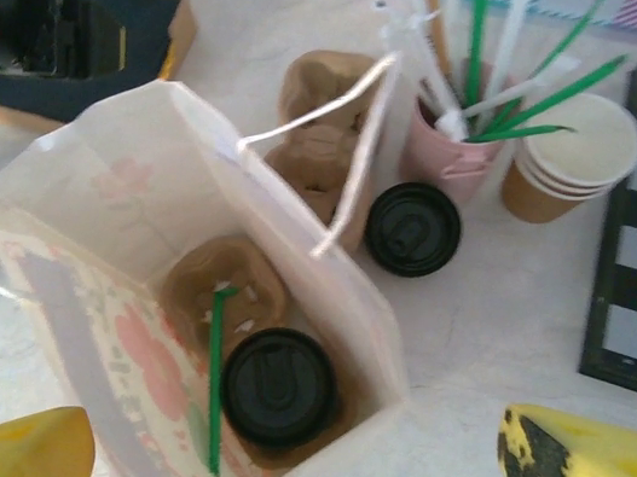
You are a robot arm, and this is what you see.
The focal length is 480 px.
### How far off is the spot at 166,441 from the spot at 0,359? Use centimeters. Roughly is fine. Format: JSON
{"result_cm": 32}

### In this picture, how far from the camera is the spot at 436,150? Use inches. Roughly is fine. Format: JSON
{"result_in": 17}

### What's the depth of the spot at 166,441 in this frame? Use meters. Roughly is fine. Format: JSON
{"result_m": 0.26}

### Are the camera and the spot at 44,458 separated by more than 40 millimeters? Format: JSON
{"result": true}

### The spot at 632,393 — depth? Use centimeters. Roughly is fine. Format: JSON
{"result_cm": 44}

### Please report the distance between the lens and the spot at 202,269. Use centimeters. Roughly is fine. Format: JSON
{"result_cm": 45}

